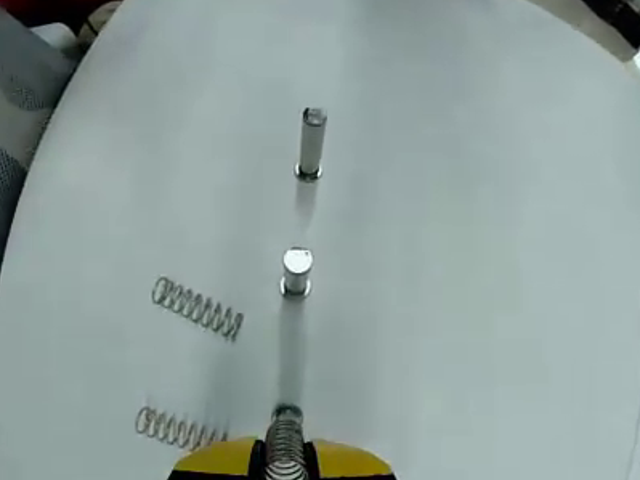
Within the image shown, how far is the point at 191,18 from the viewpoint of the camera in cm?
26.2

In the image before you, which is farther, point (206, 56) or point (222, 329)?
point (206, 56)

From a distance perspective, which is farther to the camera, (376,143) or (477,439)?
(376,143)

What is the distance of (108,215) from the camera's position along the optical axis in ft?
0.624

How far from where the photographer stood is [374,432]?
0.542ft

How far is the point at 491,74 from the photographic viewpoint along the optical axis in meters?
0.272

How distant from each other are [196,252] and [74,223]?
9.5cm

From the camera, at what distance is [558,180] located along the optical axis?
0.789 ft

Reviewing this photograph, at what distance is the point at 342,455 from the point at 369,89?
0.785 feet

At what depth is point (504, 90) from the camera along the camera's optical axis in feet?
0.874

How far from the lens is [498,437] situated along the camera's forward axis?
6.69 inches

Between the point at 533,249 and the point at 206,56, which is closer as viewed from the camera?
the point at 533,249

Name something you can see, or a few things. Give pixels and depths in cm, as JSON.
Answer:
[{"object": "spring", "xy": [283, 467], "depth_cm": 9.2}]

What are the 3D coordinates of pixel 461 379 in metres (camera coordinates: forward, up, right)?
(0.180, -0.079, 0.087)

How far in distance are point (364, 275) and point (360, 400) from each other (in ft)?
0.231

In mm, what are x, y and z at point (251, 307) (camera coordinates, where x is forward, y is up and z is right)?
(181, -37, -38)

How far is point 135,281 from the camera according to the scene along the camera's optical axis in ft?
0.586

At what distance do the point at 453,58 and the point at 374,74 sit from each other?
94mm
